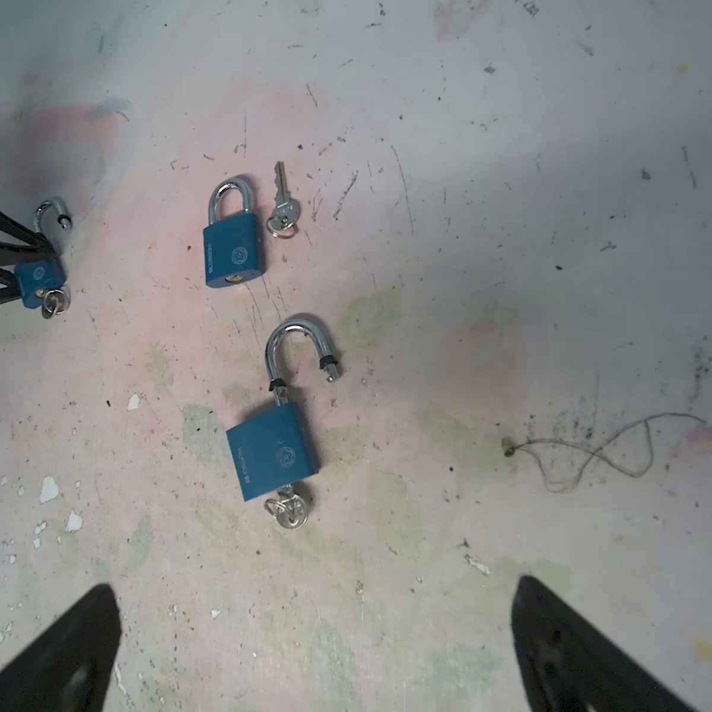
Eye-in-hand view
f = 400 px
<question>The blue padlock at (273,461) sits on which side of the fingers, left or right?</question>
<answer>left</answer>
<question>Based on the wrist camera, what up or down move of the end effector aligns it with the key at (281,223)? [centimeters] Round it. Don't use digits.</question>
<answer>five centimetres up</answer>
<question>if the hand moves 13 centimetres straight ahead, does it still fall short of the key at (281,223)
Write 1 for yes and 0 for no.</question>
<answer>1</answer>
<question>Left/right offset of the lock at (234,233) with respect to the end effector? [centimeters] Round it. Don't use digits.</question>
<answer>four centimetres left</answer>
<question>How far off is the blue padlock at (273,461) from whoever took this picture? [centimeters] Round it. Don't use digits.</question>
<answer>twenty-one centimetres</answer>
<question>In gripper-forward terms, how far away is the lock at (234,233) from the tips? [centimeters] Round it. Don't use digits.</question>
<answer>nineteen centimetres</answer>
